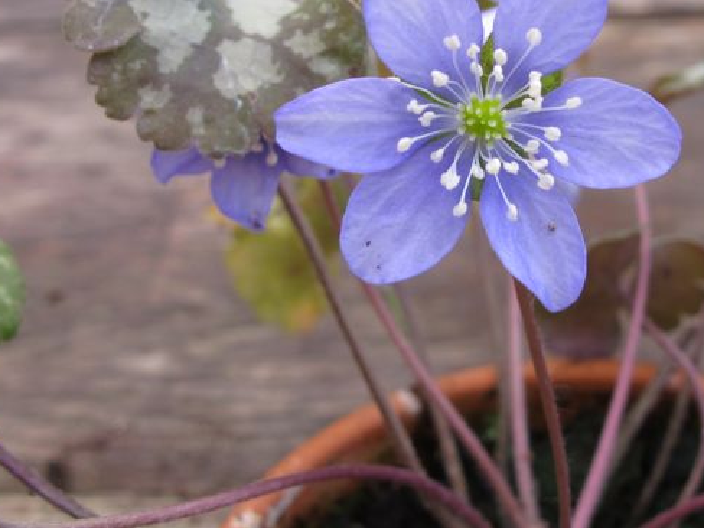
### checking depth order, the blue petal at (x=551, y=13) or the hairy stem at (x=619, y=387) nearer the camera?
the blue petal

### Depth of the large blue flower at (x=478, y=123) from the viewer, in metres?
roughly 0.15 metres

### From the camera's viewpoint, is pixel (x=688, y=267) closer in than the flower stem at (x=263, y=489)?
no

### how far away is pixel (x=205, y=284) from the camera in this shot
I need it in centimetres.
roughly 25 centimetres

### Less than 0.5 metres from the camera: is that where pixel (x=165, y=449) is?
yes

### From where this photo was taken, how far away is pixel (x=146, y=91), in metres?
roughly 0.15 metres

